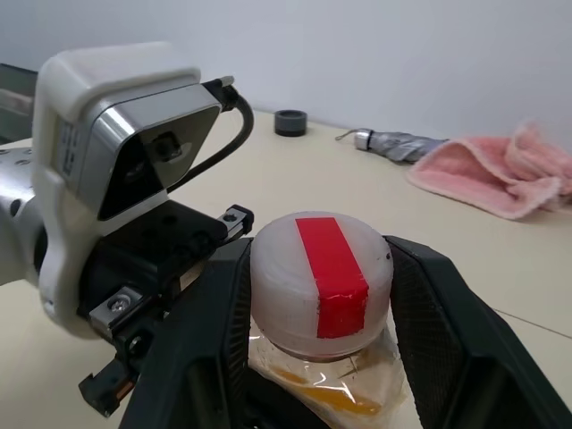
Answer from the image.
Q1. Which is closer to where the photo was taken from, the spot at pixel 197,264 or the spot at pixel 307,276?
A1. spot at pixel 307,276

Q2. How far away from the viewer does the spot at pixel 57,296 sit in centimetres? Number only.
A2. 13.5

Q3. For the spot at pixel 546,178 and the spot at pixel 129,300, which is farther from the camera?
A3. spot at pixel 546,178

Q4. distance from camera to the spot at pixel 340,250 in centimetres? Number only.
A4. 9.1

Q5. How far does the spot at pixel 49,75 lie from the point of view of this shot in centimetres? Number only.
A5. 9.5

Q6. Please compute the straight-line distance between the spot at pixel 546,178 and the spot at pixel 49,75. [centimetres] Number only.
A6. 54.8

